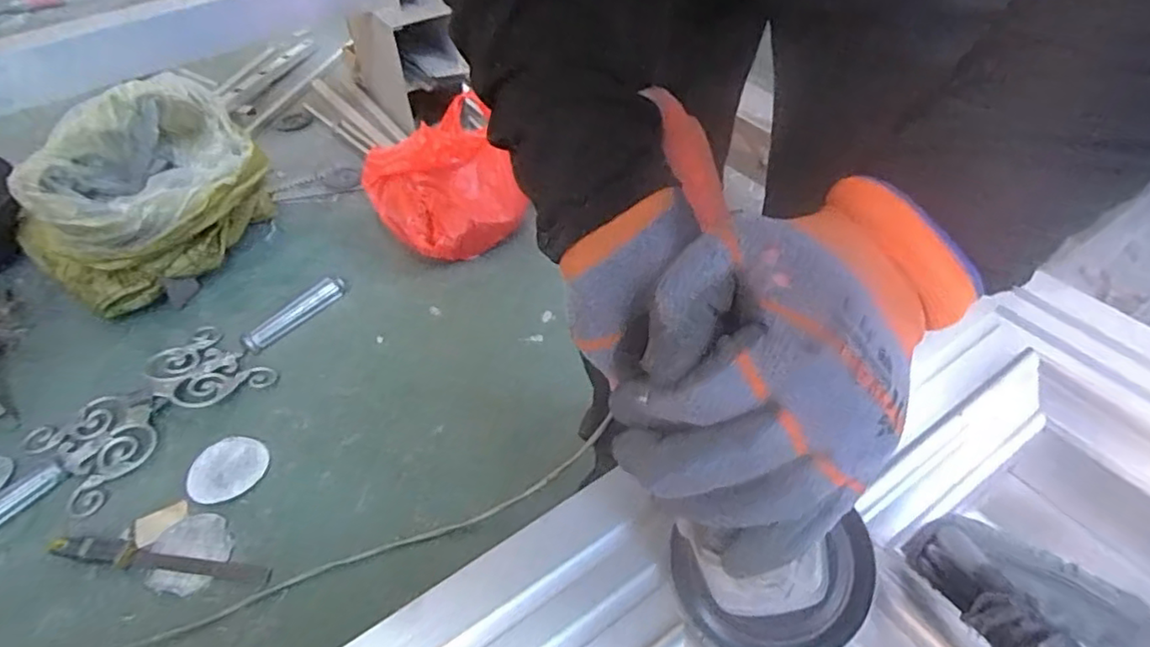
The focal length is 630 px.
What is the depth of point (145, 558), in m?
0.848
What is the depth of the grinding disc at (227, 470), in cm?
96.5
